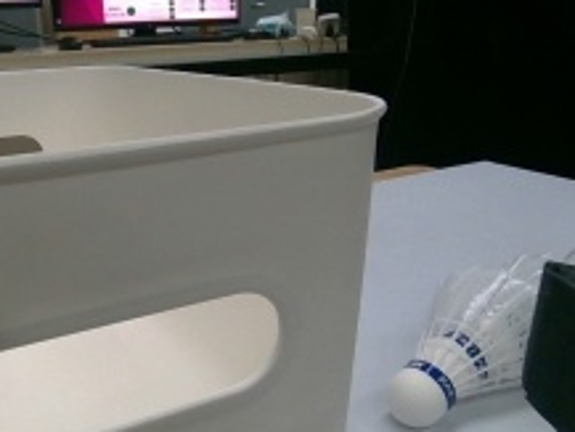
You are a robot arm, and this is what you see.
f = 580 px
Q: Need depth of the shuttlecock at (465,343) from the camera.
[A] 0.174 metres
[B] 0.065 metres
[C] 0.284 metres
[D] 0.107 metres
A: C
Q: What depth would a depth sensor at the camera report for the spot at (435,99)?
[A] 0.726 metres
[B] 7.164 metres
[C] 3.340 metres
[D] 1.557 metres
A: D
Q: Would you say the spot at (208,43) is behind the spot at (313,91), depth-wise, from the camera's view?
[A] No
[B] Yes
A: B
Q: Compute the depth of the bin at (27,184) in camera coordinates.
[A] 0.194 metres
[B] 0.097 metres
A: B
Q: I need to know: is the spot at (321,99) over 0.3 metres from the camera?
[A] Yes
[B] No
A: B
